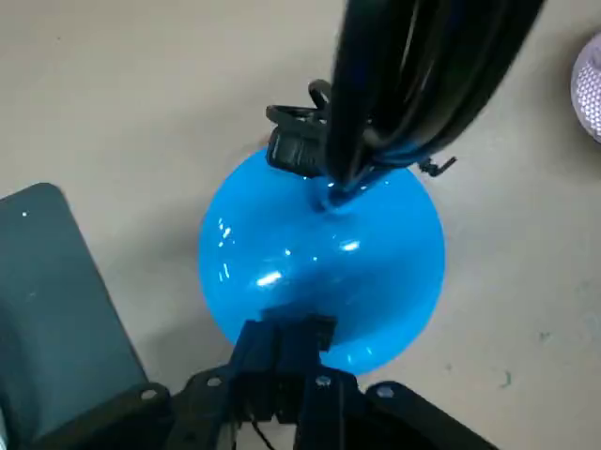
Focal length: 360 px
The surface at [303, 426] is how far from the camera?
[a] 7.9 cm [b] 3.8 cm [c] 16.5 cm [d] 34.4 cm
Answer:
a
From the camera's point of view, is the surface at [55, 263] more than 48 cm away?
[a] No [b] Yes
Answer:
a
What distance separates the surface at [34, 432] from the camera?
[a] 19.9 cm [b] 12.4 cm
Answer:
a
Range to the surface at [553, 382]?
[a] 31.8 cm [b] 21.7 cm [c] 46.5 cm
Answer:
b
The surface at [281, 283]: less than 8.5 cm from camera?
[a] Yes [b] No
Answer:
b
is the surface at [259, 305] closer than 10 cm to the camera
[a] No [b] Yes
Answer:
a
